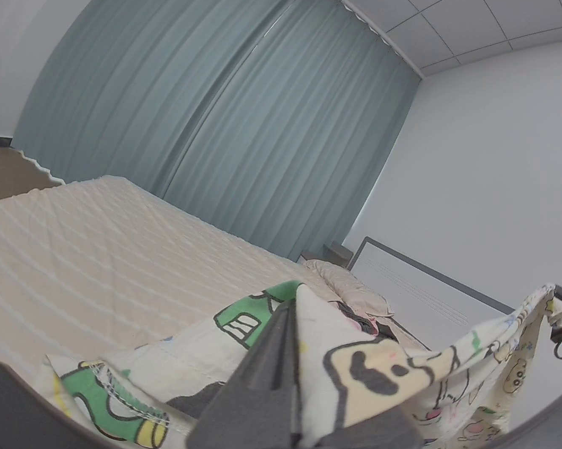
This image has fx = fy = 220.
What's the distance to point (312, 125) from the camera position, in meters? It's about 1.820 meters away.
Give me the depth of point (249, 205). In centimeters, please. Its depth is about 186.5 centimeters.
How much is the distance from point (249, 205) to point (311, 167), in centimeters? Estimated: 65.5 centimeters.
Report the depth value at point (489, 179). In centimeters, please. Roughly 107.1 centimeters from the viewpoint.
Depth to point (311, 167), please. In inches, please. Somewhere near 75.9 inches.
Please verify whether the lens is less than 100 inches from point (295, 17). Yes.
